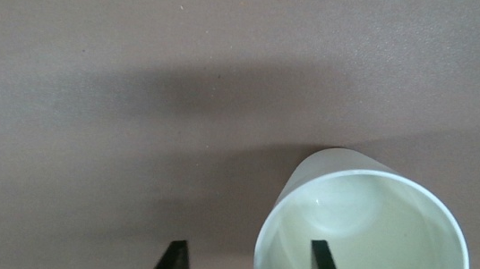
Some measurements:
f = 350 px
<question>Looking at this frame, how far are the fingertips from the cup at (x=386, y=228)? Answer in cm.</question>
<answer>Approximately 7.4 cm.</answer>
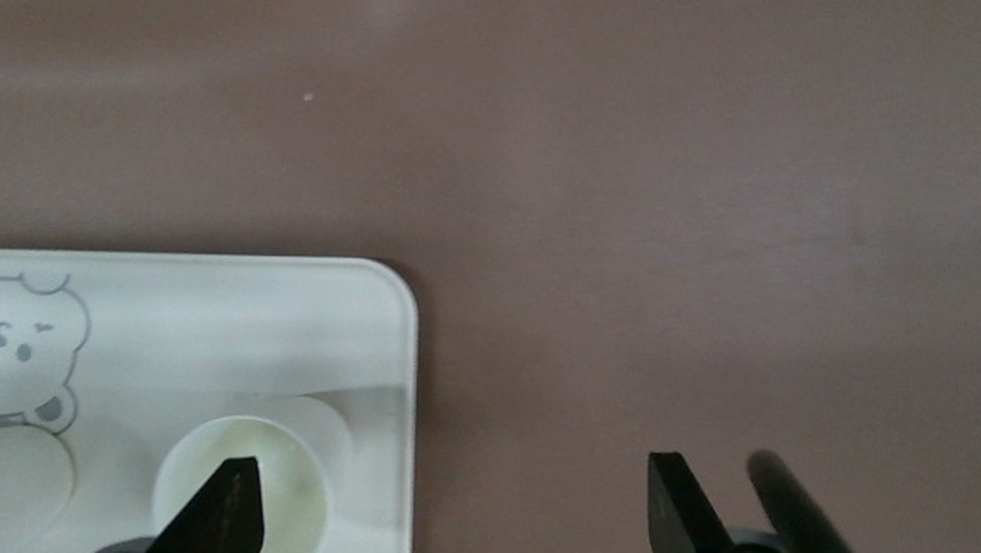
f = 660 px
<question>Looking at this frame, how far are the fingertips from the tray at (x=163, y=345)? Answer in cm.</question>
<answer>Approximately 26.2 cm.</answer>
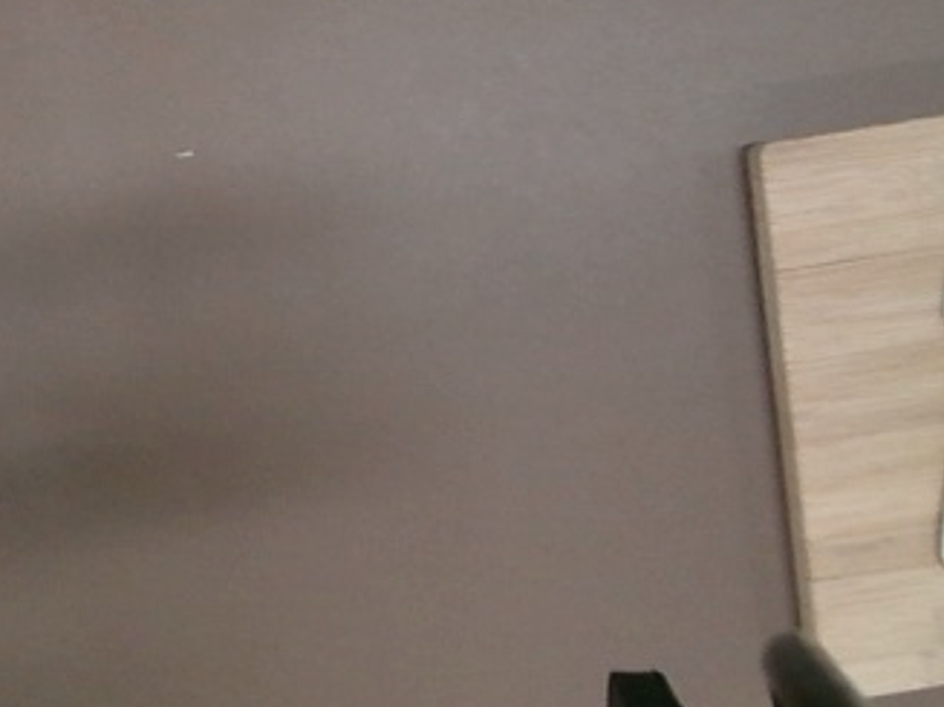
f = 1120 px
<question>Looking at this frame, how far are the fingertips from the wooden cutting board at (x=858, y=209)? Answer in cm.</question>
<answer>Approximately 37.3 cm.</answer>
